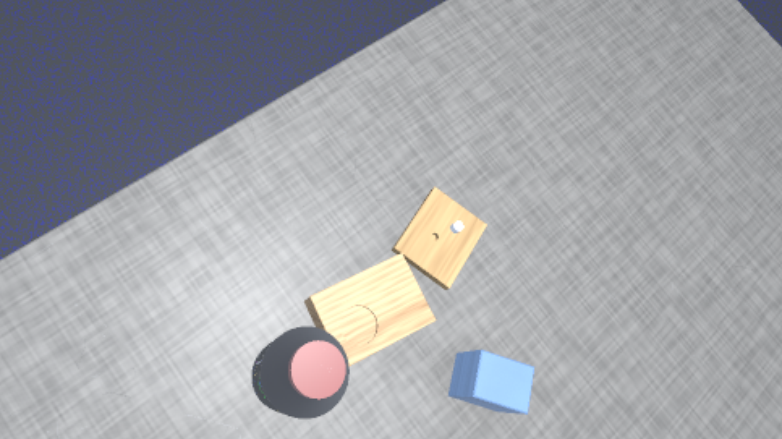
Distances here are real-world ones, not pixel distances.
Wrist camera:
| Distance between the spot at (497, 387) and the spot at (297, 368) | 18.6 cm |
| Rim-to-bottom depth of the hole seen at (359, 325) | 0.3 cm |
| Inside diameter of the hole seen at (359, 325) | 2.9 cm |
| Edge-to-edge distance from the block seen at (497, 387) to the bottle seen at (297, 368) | 10.4 cm |
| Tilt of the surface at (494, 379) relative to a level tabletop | 0 degrees |
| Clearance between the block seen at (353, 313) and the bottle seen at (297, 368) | 0.9 cm |
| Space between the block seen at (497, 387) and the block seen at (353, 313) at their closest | 3.5 cm |
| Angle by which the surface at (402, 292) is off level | 0 degrees |
